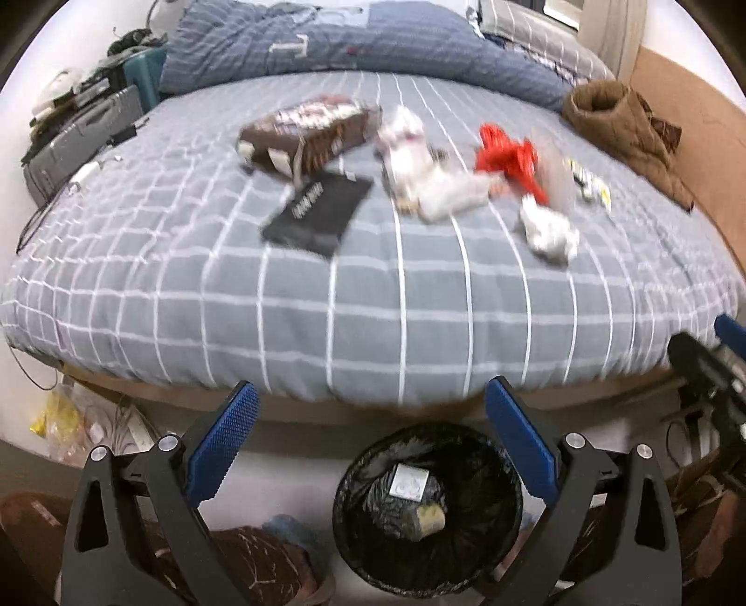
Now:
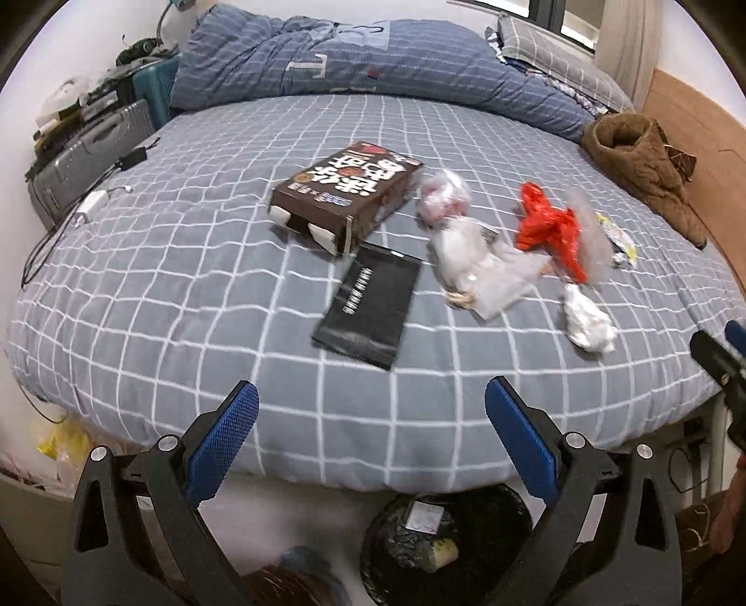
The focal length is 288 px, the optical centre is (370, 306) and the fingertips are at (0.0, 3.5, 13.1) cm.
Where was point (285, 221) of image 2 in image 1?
[250, 155]
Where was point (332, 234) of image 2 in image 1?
[287, 155]
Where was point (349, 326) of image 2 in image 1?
[296, 223]
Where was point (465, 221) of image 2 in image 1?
[414, 144]
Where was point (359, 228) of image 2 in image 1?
[314, 154]
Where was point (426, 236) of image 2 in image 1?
[380, 164]
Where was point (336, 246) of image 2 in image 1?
[291, 166]
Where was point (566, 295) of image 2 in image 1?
[522, 207]
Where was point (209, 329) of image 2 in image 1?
[175, 241]
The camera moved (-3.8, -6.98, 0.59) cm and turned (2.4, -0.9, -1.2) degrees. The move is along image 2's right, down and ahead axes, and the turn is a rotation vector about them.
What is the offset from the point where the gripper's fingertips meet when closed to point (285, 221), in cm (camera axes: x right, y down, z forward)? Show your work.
Match in image 1: (250, 155)
Lens distortion: too large to triangulate
Estimated depth ≈ 24.9 cm
Right of the camera ≈ -7.8 cm
Down from the camera ≈ -7.9 cm
Offset = (right, down, depth) - fingertips = (-7.8, -7.9, 24.9) - (0.0, 3.5, 13.1) = (-7.8, -11.4, 11.8) cm
Between the fingers? no
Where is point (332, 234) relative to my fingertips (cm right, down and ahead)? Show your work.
Match in image 1: (287, 155)
Lens distortion: too large to triangulate
Estimated depth ≈ 22.9 cm
Right of the camera ≈ -3.1 cm
Down from the camera ≈ -5.9 cm
Offset = (right, down, depth) - fingertips = (-3.1, -5.9, 22.9) - (0.0, 3.5, 13.1) = (-3.1, -9.4, 9.8) cm
Between the fingers? no
